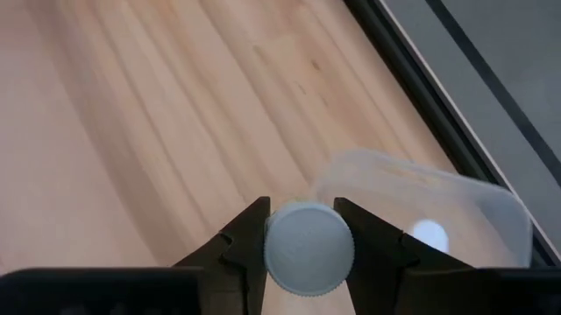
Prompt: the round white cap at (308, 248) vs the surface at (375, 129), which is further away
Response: The surface at (375, 129) lies farther out.

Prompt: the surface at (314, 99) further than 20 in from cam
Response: No

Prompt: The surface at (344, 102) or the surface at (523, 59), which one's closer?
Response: Looks like the surface at (344, 102).

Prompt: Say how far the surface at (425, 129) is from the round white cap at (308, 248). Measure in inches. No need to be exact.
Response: My estimate is 10 in.

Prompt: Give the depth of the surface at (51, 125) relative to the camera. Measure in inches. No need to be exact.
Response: 10 in from the camera.

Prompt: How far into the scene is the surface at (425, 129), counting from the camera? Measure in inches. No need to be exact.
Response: The camera is 11 in from the surface at (425, 129).

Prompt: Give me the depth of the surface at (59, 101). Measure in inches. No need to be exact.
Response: Looks like 10 in.

